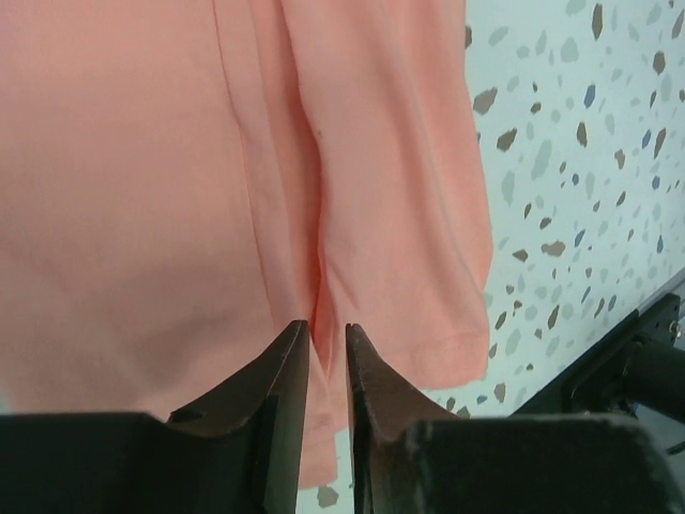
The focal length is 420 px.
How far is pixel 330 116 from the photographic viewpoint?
0.166 m

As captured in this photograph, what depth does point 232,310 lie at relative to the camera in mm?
181

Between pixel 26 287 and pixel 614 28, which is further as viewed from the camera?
pixel 614 28

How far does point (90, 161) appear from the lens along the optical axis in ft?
0.457

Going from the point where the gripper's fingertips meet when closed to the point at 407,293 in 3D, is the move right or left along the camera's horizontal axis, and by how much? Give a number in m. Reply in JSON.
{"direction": "right", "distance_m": 0.037}

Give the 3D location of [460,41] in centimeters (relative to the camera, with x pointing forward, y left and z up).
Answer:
(20.1, -5.4, 10.7)

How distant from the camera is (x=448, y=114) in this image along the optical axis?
197 mm

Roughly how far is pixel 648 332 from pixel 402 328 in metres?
0.338

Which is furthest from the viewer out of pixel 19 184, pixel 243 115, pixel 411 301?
pixel 411 301

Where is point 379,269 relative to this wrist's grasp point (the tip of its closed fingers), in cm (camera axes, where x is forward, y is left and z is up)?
(4.8, -2.2, 2.0)

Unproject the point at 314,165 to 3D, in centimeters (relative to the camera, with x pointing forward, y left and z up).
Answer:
(18.0, 1.5, 4.1)

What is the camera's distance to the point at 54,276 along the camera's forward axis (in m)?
0.142

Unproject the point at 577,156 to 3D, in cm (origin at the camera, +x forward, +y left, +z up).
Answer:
(29.5, -16.3, 7.4)

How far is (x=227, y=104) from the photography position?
0.521 feet

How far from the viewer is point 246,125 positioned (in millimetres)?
165

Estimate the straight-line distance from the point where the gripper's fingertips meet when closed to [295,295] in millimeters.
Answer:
48

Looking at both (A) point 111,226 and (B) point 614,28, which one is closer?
(A) point 111,226

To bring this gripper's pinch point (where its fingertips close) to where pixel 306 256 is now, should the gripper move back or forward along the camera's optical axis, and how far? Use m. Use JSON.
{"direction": "forward", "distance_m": 0.041}

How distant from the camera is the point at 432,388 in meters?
0.233

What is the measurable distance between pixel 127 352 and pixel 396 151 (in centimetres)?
13.8

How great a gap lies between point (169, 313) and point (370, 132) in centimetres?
11.1

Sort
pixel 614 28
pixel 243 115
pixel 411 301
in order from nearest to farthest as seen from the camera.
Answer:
1. pixel 243 115
2. pixel 411 301
3. pixel 614 28

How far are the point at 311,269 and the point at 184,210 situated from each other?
2.30 inches

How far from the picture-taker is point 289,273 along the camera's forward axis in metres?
0.190

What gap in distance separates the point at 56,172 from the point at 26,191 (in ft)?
0.034

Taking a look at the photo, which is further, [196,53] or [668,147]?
[668,147]

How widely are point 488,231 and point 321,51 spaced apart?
0.406 ft
